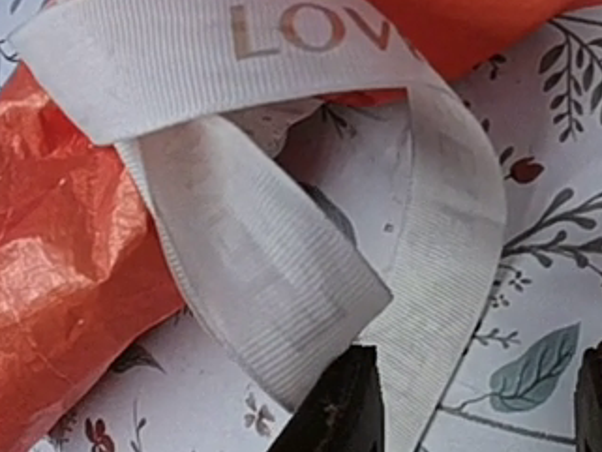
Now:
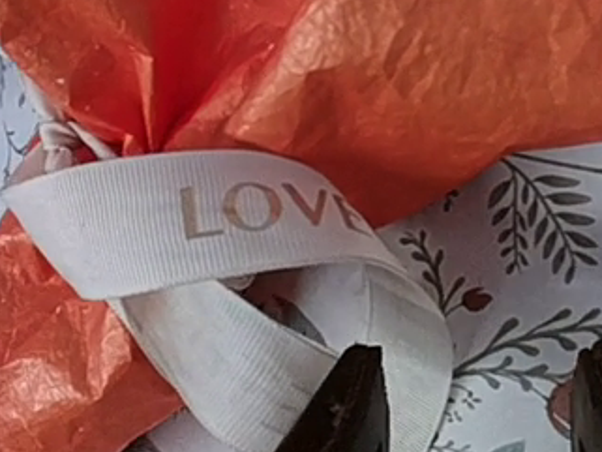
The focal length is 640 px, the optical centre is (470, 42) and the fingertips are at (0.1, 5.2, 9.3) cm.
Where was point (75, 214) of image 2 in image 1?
[104, 39]
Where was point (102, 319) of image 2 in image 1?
[113, 187]
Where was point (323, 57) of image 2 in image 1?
out of view
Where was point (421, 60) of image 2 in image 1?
out of view
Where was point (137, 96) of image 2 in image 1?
out of view
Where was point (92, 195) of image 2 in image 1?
[126, 17]
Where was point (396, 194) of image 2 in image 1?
[453, 42]
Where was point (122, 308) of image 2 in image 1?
[141, 159]
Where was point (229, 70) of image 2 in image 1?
out of view
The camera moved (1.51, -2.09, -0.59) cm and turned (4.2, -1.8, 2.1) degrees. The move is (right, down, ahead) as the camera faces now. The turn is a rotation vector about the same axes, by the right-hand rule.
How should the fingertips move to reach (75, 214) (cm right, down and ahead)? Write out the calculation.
In image 1: (104, 39)
Lens distortion: too large to triangulate
Depth ≈ 9.1 cm
Right of the camera ≈ -6.7 cm
Down from the camera ≈ 2.9 cm
Offset = (right, down, depth) - fingertips = (-6.7, 2.9, 9.1) - (0.1, 5.2, 9.3) = (-6.8, -2.3, -0.2) cm
Between the fingers? no
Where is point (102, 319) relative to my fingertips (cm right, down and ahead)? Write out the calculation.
In image 1: (113, 187)
Lens distortion: too large to triangulate
Depth ≈ 10.9 cm
Right of the camera ≈ -7.6 cm
Down from the camera ≈ 5.7 cm
Offset = (right, down, depth) - fingertips = (-7.6, 5.7, 10.9) - (0.1, 5.2, 9.3) = (-7.7, 0.5, 1.6) cm
Between the fingers? no
